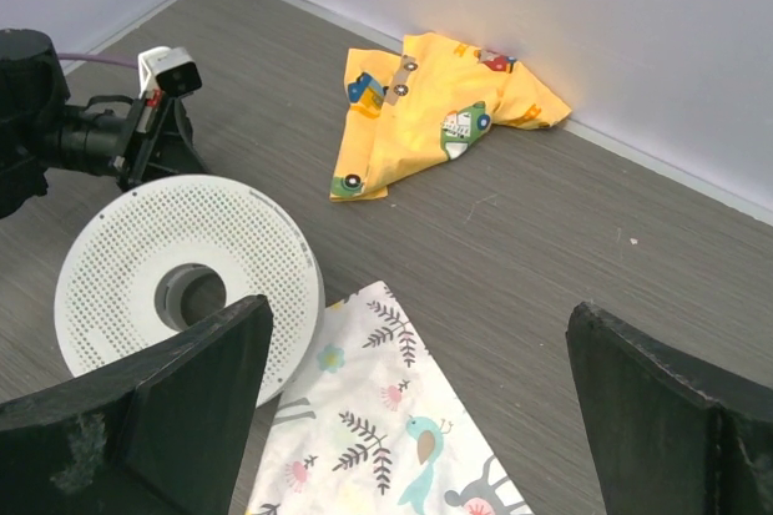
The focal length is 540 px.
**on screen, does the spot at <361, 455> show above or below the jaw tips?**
below

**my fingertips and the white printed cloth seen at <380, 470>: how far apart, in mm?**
345

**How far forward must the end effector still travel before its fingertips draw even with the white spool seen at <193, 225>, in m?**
0.210

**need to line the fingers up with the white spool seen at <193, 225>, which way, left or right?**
left

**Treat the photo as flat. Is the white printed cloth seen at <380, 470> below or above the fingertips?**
below

